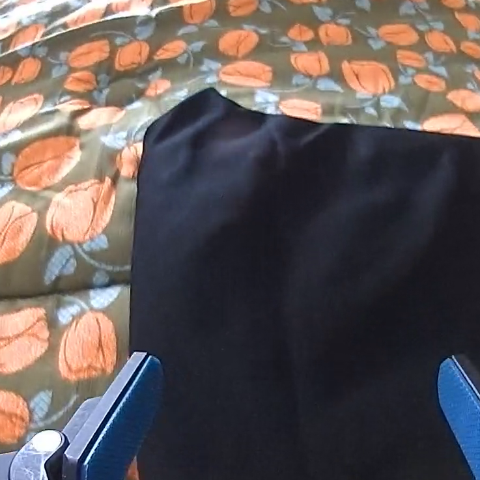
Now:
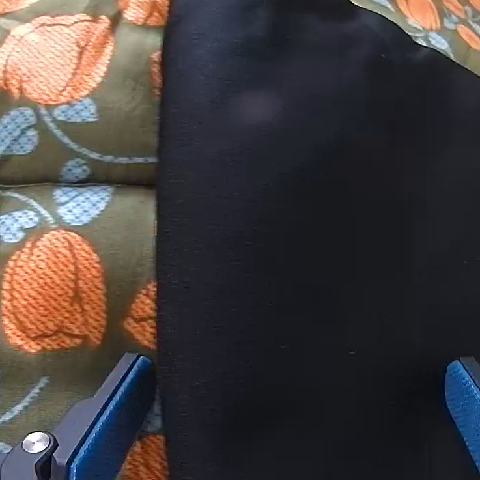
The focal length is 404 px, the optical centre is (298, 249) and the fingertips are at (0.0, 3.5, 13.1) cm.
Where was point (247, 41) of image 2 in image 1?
[174, 176]
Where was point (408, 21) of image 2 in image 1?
[356, 95]
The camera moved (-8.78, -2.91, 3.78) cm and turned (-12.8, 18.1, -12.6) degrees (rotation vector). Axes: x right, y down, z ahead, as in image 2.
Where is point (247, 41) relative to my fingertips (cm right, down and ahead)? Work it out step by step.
In image 1: (174, 176)
Lens distortion: large, but it has little effect on this depth
Corrected for the turn = (174, 176) rotated by (12.8, -18.1, 12.6) degrees = (32, 6)
Parallax in x = 32 - 247 = -215 px
Pixels from centre = 32 - 298 = -266 px
Depth = (focal length × move right - pixels from centre × move ahead) / parallax = (404 × (-8.78) - (-266) × 3.78) / (-215) = (-3547.12 - (-1005.48)) / (-215) = -2541.64 / (-215) = 11.8 cm
Right of the camera ≈ -1.7 cm
Down from the camera ≈ -6.8 cm
Offset = (right, down, depth) - fingertips = (-1.7, -6.8, 11.8) - (0.0, 3.5, 13.1) = (-1.7, -10.3, -1.3) cm
If I closed now, would that point be between the fingertips? no
